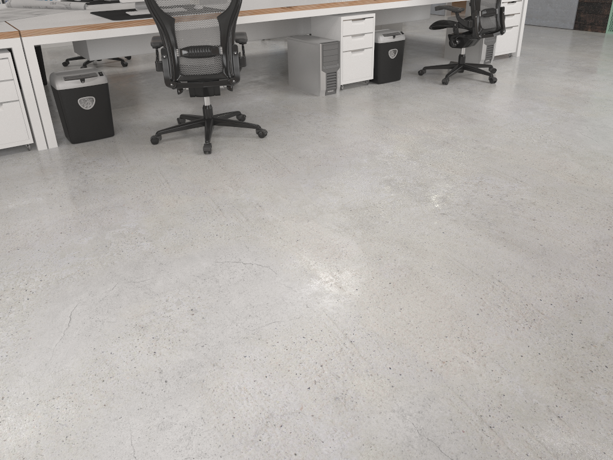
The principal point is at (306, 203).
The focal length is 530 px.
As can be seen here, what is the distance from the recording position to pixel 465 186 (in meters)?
2.89

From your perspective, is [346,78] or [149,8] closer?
[149,8]

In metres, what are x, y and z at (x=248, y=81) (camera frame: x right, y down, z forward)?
(-0.58, -1.22, 5.31)

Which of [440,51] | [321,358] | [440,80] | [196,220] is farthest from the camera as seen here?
[440,51]

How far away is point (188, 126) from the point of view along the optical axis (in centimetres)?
366

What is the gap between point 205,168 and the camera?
322cm

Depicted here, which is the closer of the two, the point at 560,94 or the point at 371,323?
the point at 371,323

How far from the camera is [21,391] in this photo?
5.27 feet

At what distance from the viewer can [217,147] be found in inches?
140

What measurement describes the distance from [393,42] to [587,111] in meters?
1.79

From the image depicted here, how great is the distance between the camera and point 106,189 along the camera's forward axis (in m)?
2.96

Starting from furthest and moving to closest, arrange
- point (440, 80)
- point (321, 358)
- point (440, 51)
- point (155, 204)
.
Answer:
point (440, 51), point (440, 80), point (155, 204), point (321, 358)

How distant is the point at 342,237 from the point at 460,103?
2486mm

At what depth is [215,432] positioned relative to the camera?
4.77 ft

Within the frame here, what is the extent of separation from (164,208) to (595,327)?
1.98 m

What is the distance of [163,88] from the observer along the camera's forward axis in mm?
5089

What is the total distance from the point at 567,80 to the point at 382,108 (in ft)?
6.66

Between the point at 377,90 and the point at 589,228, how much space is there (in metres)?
2.74

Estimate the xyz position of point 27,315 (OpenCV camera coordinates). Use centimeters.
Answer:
(-102, 41, 194)

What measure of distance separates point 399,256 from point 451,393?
30.4 inches

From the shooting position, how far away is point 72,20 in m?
3.68

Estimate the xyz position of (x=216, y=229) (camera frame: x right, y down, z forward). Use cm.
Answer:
(-43, 13, 251)

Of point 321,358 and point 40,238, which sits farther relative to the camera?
point 40,238
